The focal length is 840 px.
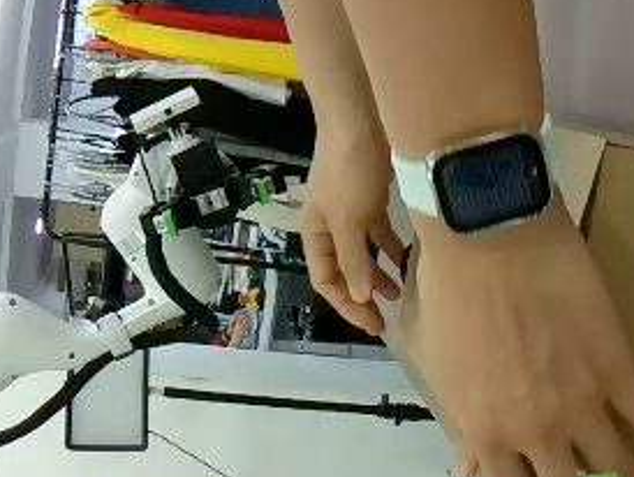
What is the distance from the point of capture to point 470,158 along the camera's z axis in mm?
338

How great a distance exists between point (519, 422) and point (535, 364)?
0.027 meters

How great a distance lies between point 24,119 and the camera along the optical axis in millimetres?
6561

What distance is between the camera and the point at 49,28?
21.246ft

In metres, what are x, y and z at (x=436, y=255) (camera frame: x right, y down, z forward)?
(0.051, 0.007, 0.359)

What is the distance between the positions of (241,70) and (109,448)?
3.245ft

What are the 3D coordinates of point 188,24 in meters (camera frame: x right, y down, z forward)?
(-0.297, -0.495, 1.886)

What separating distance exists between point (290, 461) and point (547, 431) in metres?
0.952

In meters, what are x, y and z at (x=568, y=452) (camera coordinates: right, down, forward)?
(0.113, 0.096, 0.359)

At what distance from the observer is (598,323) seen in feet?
1.148

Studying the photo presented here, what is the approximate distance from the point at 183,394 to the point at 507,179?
3.234 ft

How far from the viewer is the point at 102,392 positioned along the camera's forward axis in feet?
3.942

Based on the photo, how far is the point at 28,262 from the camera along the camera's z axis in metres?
6.864

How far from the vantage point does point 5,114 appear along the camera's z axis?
19.190 feet

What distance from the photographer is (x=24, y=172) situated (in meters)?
6.649

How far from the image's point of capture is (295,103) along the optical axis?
1.951 metres
